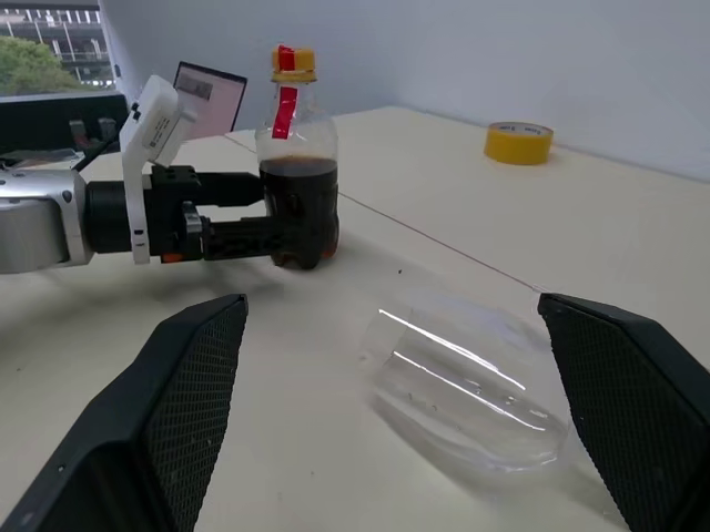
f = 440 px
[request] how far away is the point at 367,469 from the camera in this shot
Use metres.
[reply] Roughly 0.203 metres from the viewpoint.
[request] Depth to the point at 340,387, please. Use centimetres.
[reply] It's roughly 24.7 centimetres from the lens.
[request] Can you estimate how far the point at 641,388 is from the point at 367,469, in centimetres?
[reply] It's about 15.8 centimetres.
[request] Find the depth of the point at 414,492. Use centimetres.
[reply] Around 19.4 centimetres.
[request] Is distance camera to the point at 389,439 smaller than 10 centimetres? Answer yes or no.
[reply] no
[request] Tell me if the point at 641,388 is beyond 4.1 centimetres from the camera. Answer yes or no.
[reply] yes
